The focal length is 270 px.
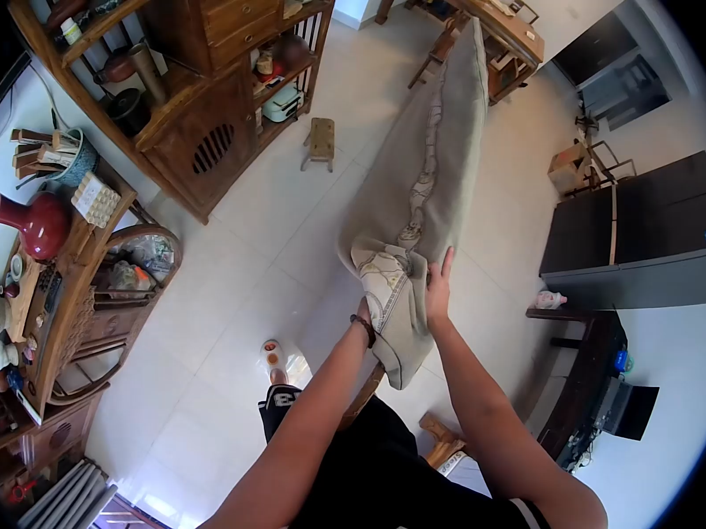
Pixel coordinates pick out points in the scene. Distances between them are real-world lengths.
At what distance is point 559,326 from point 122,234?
102.41 inches

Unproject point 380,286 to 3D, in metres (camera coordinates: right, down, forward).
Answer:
(0.055, 0.045, 0.551)

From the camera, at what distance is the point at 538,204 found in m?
1.82

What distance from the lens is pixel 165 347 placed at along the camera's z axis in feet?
3.97

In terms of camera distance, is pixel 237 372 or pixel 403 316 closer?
pixel 403 316

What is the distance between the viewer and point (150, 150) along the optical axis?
0.57 m

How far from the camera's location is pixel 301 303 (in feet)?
4.56

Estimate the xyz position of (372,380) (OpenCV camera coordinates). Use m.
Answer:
(0.044, 0.251, 0.549)

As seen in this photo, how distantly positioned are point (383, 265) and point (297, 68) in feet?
3.38

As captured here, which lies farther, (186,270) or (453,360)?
(186,270)

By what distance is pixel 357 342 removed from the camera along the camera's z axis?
1.624 ft

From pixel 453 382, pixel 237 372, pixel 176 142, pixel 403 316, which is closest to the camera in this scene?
pixel 453 382

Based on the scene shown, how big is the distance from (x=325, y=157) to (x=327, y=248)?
49.0cm

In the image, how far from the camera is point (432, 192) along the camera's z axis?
0.78m

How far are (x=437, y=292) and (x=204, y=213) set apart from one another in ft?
3.85

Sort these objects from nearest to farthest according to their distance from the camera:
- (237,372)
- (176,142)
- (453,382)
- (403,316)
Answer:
(453,382) < (403,316) < (176,142) < (237,372)

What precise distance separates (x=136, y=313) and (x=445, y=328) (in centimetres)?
139.2

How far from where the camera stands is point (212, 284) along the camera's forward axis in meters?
1.31

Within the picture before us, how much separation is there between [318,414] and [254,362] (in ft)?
3.53

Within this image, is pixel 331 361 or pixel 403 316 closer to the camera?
pixel 331 361

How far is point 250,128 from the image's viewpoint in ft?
3.34

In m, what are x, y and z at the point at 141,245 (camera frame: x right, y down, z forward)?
(-1.025, -0.089, 1.022)

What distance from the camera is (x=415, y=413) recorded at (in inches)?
59.86
